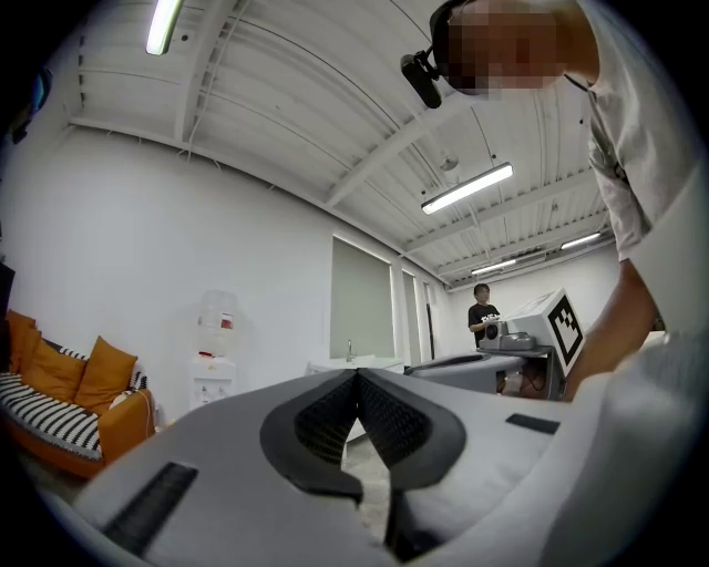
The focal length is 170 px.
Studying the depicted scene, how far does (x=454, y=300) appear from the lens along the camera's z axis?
4.753 meters

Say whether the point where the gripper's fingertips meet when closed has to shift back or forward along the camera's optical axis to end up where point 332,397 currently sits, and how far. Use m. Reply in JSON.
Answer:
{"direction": "back", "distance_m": 0.029}

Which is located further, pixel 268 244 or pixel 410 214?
pixel 410 214

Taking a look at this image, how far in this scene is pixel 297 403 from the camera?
2.50 inches

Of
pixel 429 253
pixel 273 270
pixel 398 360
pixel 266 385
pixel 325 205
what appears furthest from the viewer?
pixel 429 253

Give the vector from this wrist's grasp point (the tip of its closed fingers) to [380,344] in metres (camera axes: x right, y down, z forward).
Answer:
(0.395, 0.948, 2.506)

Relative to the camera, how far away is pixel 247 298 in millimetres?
1366

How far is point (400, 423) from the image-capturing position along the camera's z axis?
0.208ft

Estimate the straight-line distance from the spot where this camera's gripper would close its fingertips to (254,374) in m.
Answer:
1.603

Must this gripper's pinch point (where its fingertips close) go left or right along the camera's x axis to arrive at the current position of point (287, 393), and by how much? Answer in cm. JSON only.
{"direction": "left", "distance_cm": 4.2}

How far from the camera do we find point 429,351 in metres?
3.731

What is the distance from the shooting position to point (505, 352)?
0.408 ft

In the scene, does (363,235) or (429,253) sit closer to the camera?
(363,235)

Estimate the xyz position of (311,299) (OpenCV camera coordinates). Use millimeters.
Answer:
(-497, 181, 1852)

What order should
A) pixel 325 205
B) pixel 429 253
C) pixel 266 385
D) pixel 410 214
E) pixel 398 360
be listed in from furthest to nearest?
1. pixel 429 253
2. pixel 410 214
3. pixel 325 205
4. pixel 398 360
5. pixel 266 385

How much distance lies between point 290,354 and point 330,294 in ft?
2.839

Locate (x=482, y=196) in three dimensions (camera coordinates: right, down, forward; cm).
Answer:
(196.8, -135.7, 206.2)

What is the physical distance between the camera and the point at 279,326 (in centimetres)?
151.3

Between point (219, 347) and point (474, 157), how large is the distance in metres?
3.173

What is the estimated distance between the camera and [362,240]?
287.3 cm

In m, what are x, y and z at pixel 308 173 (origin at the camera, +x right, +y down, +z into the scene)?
(-0.593, -1.389, 1.838)

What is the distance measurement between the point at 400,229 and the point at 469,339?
3797mm

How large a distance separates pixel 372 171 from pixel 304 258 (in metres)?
1.275

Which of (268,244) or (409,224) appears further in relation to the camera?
(409,224)

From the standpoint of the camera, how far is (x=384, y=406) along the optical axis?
7.6cm

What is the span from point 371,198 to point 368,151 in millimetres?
751

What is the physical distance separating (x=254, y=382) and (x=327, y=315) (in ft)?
3.441
